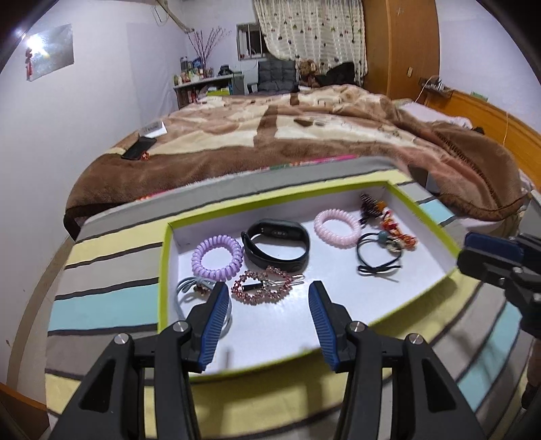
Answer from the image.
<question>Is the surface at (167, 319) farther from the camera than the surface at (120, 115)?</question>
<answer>No.</answer>
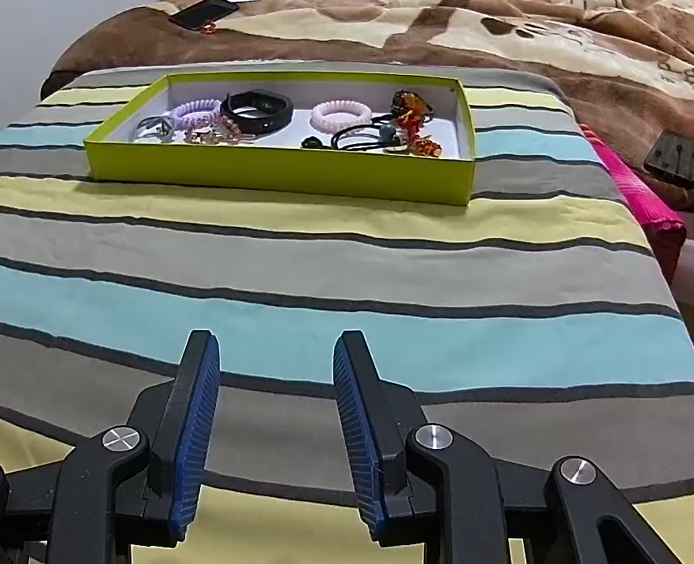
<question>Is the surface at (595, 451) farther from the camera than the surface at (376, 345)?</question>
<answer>No.</answer>
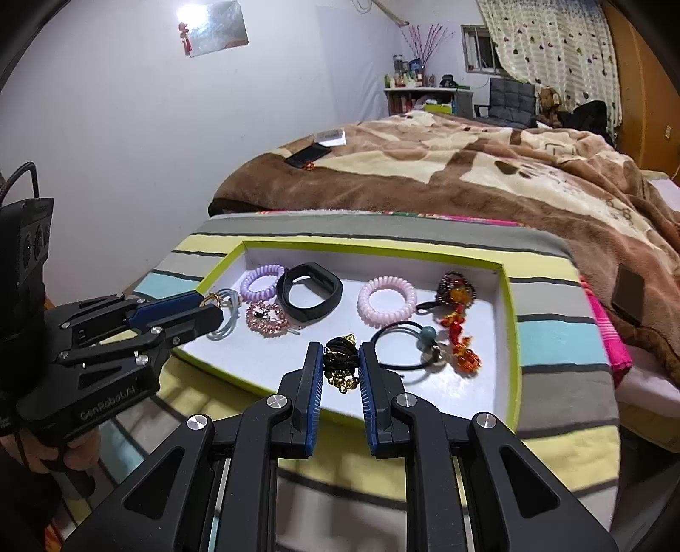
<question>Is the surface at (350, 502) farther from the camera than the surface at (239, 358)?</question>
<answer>No.</answer>
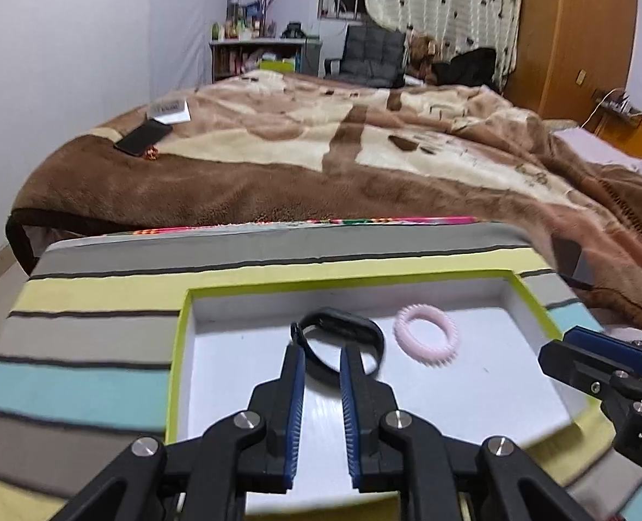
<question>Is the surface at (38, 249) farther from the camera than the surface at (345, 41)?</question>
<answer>No.</answer>
